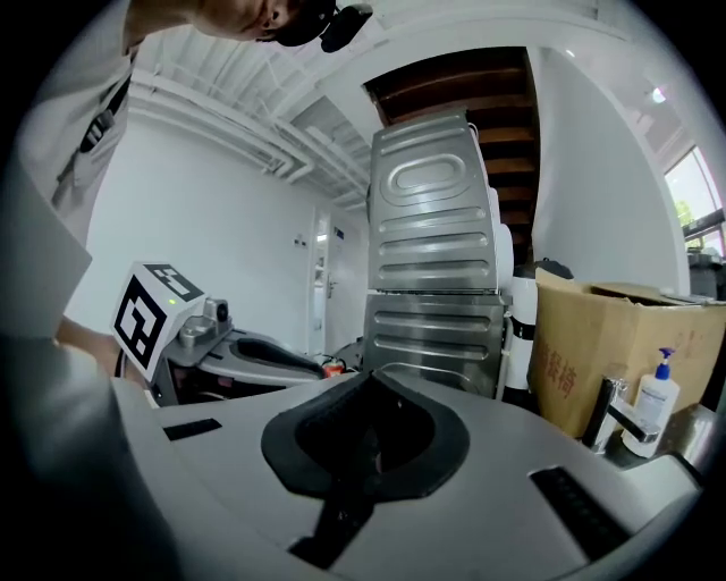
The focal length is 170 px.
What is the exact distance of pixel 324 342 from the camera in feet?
7.613

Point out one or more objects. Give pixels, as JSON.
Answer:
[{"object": "cardboard box", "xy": [613, 335]}, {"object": "chrome faucet", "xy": [613, 419]}]

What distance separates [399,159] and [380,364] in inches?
33.78

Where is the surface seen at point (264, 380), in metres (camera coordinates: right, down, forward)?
(-0.077, 0.069, 0.107)

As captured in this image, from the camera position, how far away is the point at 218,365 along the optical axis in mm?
97

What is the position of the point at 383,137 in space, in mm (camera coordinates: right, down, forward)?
(72, -731, 670)

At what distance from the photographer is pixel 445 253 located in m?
0.537

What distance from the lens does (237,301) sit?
1.362m

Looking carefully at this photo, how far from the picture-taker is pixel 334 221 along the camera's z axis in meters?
2.482

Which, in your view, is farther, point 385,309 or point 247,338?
point 385,309

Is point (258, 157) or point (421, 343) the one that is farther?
point (258, 157)

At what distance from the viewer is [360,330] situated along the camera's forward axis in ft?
10.018

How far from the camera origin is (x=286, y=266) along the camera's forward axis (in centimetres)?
183.1

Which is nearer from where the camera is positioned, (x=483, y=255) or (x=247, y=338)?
(x=247, y=338)

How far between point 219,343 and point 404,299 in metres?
0.544

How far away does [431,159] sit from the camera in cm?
56.0

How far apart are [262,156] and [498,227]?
219.5 centimetres

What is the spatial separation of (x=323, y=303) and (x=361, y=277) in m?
0.983
